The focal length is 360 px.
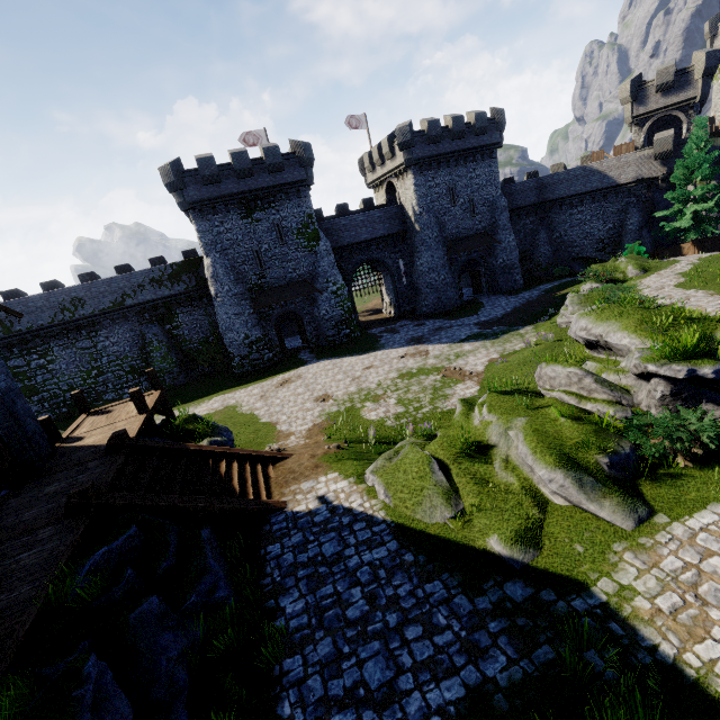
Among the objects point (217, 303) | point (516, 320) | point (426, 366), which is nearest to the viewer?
point (426, 366)

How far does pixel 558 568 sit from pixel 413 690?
3265 millimetres

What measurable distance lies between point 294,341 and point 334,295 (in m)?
8.67

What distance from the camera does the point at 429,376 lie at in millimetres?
21062

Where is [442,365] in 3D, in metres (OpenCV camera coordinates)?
(5.10, 0.31, 22.19)

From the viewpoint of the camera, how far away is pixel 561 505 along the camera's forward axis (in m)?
7.79

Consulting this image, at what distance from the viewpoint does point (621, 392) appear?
10031mm

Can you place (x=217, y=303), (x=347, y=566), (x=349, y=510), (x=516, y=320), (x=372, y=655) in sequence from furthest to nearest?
(x=217, y=303) > (x=516, y=320) > (x=349, y=510) > (x=347, y=566) > (x=372, y=655)

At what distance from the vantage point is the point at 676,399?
8836mm

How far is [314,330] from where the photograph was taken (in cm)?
3394

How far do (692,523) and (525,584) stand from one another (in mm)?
3282

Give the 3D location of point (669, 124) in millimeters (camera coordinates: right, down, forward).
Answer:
(32258, -24530, 37469)

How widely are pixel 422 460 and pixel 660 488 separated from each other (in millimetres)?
5018

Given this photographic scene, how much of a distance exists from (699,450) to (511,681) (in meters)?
6.11

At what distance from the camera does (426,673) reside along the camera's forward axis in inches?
218

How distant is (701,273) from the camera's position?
66.9 ft

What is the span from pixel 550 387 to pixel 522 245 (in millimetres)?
35179

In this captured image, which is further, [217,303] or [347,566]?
[217,303]

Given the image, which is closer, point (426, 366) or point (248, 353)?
point (426, 366)

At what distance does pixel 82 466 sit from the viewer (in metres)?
10.6

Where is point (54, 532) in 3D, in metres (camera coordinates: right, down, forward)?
(-6.55, 3.70, 7.72)

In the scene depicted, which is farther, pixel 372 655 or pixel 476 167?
pixel 476 167

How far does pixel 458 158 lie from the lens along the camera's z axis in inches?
1355
